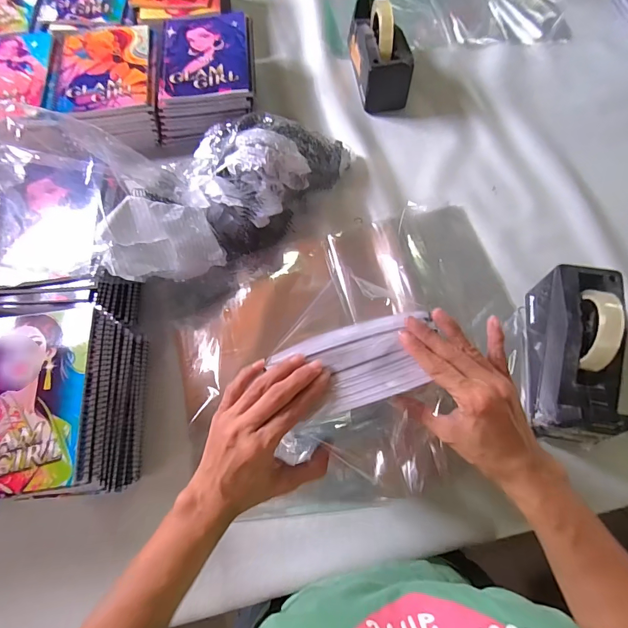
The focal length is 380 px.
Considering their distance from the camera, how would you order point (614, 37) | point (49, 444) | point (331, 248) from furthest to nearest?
point (614, 37), point (331, 248), point (49, 444)

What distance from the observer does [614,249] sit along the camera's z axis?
574 millimetres

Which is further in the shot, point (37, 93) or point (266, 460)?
point (37, 93)

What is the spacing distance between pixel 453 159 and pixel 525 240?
7.33 inches

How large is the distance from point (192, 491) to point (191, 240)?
328 mm

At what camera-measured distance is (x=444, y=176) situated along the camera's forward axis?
64.0 centimetres

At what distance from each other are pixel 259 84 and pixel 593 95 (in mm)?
602

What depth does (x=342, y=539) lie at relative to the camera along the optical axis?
0.449 m

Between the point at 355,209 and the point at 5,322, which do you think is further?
the point at 355,209

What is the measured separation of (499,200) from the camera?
61.8 centimetres

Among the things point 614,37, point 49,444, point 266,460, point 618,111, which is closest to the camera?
point 266,460

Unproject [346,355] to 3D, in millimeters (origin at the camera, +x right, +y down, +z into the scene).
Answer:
(29, 36, 327)

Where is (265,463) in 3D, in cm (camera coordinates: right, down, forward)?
(-3.8, 11.7, 29.1)

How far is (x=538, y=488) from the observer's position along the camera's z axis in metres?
0.287

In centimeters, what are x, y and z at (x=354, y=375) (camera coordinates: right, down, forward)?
(3.4, 5.3, 32.2)

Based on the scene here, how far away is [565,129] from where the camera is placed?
0.655m

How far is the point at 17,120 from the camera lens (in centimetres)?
37.5

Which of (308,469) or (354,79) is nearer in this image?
(308,469)

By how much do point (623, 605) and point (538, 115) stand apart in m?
0.713

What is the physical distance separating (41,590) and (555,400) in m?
0.637

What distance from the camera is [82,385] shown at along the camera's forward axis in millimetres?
417

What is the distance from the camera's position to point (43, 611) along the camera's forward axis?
1.382ft

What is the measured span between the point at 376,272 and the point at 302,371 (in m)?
0.299
